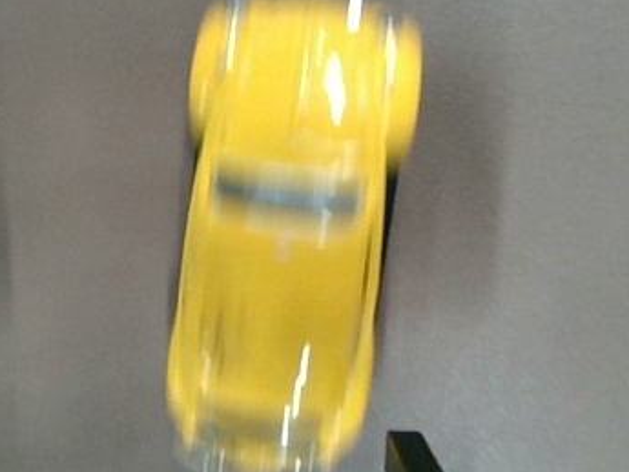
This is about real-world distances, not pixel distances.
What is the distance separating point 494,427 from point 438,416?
0.045 feet

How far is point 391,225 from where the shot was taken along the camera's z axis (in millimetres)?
170

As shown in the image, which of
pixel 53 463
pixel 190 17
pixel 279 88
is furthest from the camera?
pixel 53 463

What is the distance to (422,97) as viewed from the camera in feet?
0.531

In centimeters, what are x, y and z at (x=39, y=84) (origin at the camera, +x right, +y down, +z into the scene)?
(-6.7, -3.7, 16.3)

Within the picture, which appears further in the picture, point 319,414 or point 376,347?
point 376,347

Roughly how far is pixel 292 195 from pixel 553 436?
98mm

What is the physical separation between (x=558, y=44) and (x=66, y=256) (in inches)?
4.96

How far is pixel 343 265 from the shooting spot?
135mm

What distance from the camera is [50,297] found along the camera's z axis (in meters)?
0.177

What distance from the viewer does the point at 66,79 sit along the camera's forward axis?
6.39 inches

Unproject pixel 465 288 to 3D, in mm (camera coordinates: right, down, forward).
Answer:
(35, 12, 173)

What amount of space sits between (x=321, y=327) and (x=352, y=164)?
3.1 centimetres

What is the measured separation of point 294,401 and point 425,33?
0.084 m

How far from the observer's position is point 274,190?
0.132 m

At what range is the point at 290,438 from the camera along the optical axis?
0.142 metres

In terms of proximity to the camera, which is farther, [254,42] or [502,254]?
[502,254]

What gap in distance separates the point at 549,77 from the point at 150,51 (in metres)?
0.090

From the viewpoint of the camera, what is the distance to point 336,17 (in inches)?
5.21

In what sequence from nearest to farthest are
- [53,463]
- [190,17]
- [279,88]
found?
[279,88] < [190,17] < [53,463]

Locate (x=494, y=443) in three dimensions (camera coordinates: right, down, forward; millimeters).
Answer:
(44, 51, 184)

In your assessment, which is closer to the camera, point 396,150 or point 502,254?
point 396,150

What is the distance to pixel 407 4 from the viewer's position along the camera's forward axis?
15.6 cm
